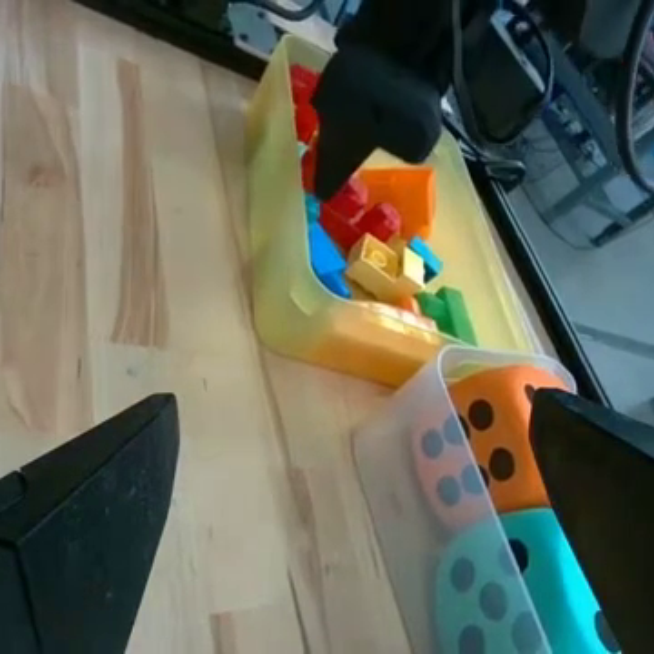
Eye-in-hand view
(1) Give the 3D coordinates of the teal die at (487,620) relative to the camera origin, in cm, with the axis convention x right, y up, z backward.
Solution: (8.0, -13.7, -27.2)
